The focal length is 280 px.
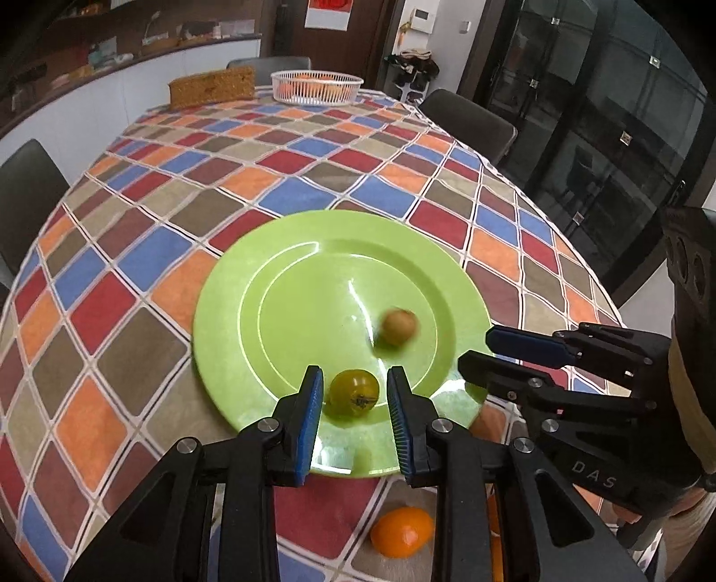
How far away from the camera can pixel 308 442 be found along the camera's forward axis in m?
0.077

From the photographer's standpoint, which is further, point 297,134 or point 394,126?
point 394,126

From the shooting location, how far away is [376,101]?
2.269 feet

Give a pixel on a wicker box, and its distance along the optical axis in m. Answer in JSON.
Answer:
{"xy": [213, 92], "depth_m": 0.514}

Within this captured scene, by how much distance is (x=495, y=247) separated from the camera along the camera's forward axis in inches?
11.99

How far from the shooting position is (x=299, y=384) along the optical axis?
16.6cm

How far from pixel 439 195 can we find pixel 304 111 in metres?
0.416

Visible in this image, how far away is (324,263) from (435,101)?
75.7cm

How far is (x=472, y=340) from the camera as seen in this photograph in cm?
19.4

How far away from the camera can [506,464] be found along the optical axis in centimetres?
6.1

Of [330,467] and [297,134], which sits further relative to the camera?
[297,134]

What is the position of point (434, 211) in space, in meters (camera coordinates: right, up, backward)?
(0.101, 0.118, -0.323)

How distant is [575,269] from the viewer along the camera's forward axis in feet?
1.079

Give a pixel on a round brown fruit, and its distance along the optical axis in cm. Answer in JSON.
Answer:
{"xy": [395, 327], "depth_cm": 18.2}

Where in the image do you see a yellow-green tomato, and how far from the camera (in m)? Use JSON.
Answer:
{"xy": [353, 394], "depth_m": 0.143}

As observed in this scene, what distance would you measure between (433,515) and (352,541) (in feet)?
0.173

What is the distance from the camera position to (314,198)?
293mm

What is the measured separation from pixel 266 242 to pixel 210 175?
0.189 m

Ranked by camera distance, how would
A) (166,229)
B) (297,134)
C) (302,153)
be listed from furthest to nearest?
(297,134)
(302,153)
(166,229)

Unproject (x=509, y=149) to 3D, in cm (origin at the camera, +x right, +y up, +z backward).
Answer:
(93.6, 93.4, -127.7)

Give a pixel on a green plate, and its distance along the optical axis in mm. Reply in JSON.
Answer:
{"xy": [314, 291], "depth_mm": 210}
